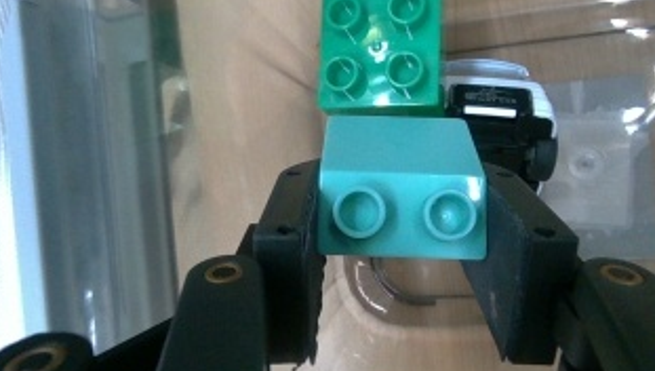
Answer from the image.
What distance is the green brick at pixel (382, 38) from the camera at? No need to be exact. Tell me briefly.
Looks like 0.12m.

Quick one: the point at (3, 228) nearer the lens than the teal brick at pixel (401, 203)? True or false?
false

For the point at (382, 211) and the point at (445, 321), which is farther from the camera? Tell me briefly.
The point at (445, 321), I'd say.

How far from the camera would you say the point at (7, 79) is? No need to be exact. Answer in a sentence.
The depth is 0.09m.

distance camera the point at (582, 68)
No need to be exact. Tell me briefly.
Roughly 0.17m.

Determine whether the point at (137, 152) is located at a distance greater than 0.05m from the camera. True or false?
true

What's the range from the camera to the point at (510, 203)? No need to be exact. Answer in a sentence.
It's about 0.08m away.

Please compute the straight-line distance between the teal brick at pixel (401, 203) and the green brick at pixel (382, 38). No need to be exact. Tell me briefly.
Approximately 0.05m.

